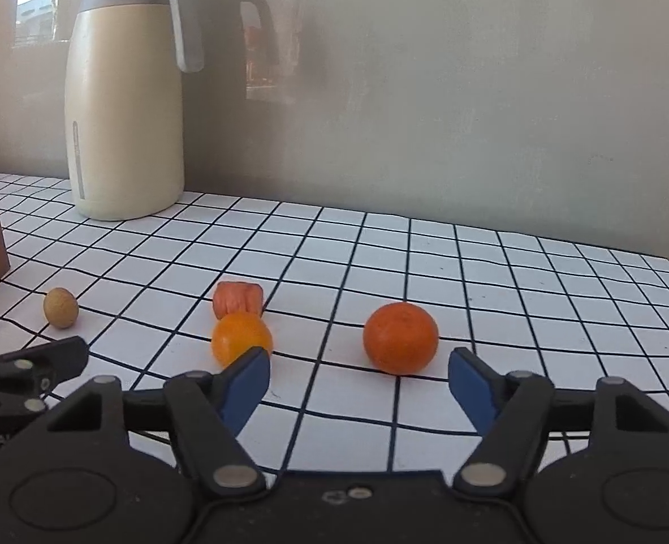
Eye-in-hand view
Q1. Report the depth value at the tan fruit at (x=60, y=307).
A1. 23.8 cm

Q2. Say the depth of the mandarin at (x=401, y=338).
A2. 22.1 cm

Q3. How far away does point (x=609, y=339) sit from the point where this was shot?
A3. 27.0 cm

Q4. In this picture, how far from the camera is point (x=165, y=278)?
A4. 31.5 cm

Q5. Depth to point (x=406, y=432), please.
A5. 20.3 cm

Q6. Is point (x=277, y=35) out past 30 cm from the camera?
A6. Yep

Q7. Is it the case that point (x=610, y=452) lies farther from the camera than point (x=299, y=171)?
A7. Nope

Q8. If I'm looking through this camera, how far away is point (x=501, y=435)?
A8. 6.8 cm

